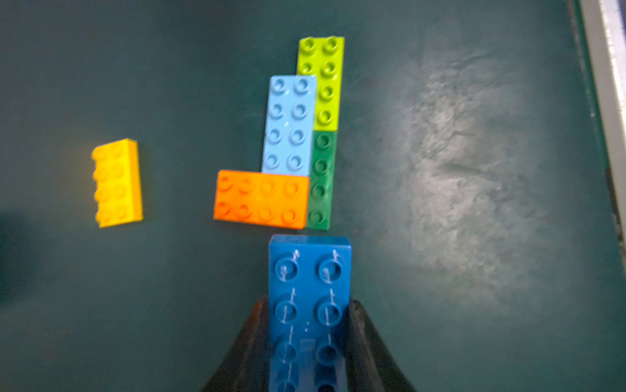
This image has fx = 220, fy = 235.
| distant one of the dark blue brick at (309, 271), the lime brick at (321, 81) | the lime brick |
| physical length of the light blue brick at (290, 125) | 6 centimeters |
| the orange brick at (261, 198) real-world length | 6 centimeters |
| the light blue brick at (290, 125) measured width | 3 centimeters |
